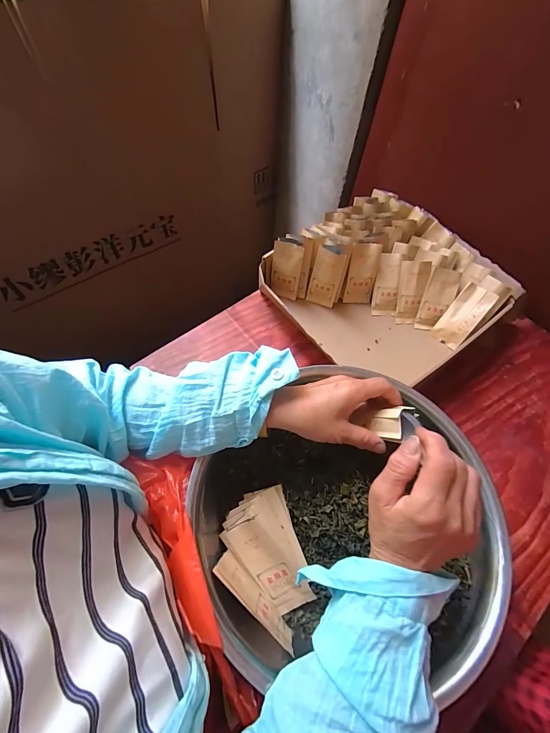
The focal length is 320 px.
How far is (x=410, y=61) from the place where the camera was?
539 millimetres

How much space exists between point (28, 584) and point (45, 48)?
77.4 cm

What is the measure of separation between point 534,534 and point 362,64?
802 mm

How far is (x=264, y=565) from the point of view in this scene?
36.4 centimetres

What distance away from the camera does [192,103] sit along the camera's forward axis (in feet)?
2.396

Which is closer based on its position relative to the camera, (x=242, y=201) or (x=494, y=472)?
(x=494, y=472)

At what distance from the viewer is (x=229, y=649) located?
11.46 inches

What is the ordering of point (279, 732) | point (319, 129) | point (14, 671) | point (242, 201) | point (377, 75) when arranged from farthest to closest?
point (242, 201) > point (319, 129) > point (377, 75) > point (279, 732) > point (14, 671)

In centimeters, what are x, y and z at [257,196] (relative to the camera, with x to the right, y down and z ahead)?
(-5.3, -50.0, 94.9)

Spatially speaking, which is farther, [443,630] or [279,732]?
[443,630]

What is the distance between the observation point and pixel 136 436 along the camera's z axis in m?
0.357

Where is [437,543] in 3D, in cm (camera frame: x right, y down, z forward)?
(12.7, 13.8, 25.2)

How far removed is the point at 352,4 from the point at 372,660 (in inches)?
34.91

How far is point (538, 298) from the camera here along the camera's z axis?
24.12 inches

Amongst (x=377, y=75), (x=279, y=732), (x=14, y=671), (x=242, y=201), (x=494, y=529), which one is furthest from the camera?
(x=242, y=201)

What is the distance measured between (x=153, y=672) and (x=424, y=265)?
23.97 inches

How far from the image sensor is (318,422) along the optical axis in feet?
1.080

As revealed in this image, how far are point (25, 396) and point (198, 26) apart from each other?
74.5cm

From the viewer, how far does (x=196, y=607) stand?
297mm

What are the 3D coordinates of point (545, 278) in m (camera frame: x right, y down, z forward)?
(0.500, -0.163, 0.597)

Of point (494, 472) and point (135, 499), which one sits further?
point (494, 472)

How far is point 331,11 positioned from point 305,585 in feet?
2.967

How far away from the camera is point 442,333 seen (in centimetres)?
56.4
